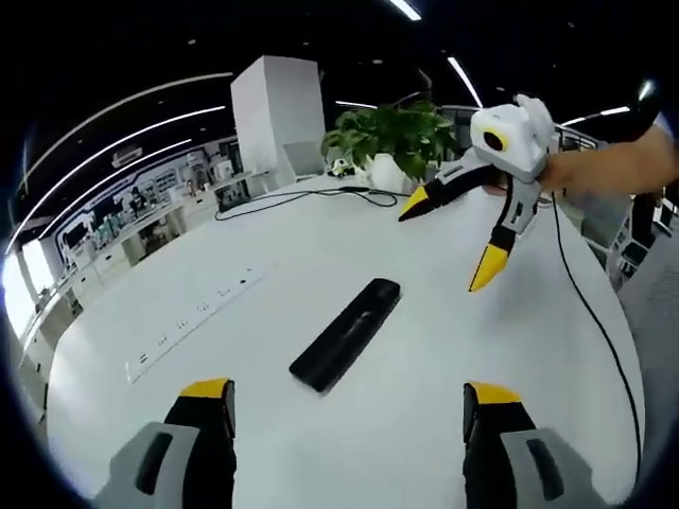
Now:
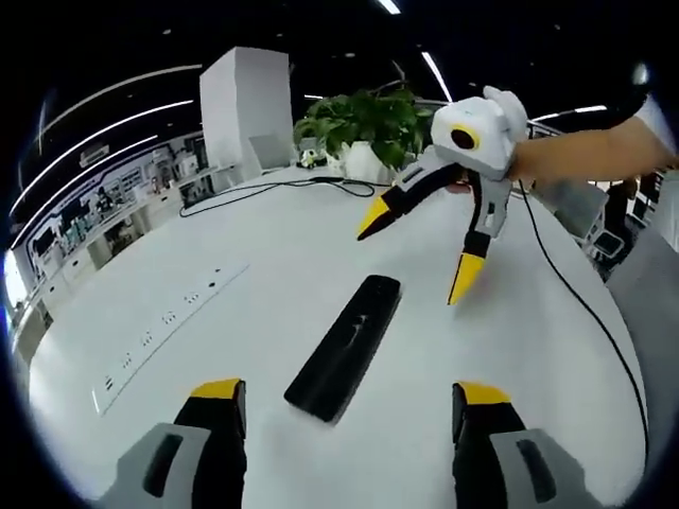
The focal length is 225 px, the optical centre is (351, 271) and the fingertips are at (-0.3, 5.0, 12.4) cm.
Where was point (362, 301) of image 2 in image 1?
[365, 302]
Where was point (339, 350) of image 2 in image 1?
[339, 338]
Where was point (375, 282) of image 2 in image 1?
[380, 285]
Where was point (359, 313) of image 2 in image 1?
[362, 310]
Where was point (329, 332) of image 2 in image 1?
[333, 324]
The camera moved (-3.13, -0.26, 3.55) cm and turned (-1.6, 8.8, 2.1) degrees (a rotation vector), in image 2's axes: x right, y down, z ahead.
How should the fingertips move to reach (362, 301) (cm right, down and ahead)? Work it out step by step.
In image 1: (365, 302)
Lens distortion: small
Corrected for the turn = (365, 302) rotated by (1.6, -8.8, -2.1) degrees = (331, 296)
Parallax in x = 331 - 362 = -31 px
Pixels from centre = 331 - 351 = -20 px
Depth = (focal length * move right - pixels from centre * move ahead) / parallax = (225 * (-3.13) - (-20) * 3.55) / (-31) = (-704.25 - (-71)) / (-31) = -633.25 / (-31) = 20.4 cm
Right of the camera = (x - centre x) * depth / focal length = (362 - 351) * 20.4 / 225 = 1.0 cm
Down from the camera = (y - centre y) * depth / focal length = (301 - 271) * 20.4 / 225 = 2.7 cm
From the fingertips = (right, down, depth) - fingertips = (1.0, 2.7, 20.4) - (-0.3, 5.0, 12.4) = (1.3, -2.3, 8.0) cm
If I closed now, would that point be between the fingertips? no
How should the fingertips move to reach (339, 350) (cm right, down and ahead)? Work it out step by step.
In image 1: (339, 338)
Lens distortion: small
Corrected for the turn = (339, 338) rotated by (1.6, -8.8, -2.1) degrees = (306, 333)
Parallax in x = 306 - 339 = -33 px
Pixels from centre = 306 - 351 = -45 px
Depth = (focal length * move right - pixels from centre * move ahead) / parallax = (225 * (-3.13) - (-45) * 3.55) / (-33) = (-704.25 - (-159.75)) / (-33) = -544.5 / (-33) = 16.5 cm
Right of the camera: about -0.9 cm
Down from the camera: about 6.1 cm
From the fingertips = (right, down, depth) - fingertips = (-0.9, 6.1, 16.5) - (-0.3, 5.0, 12.4) = (-0.6, 1.1, 4.1) cm
If I closed now, would that point be between the fingertips? no
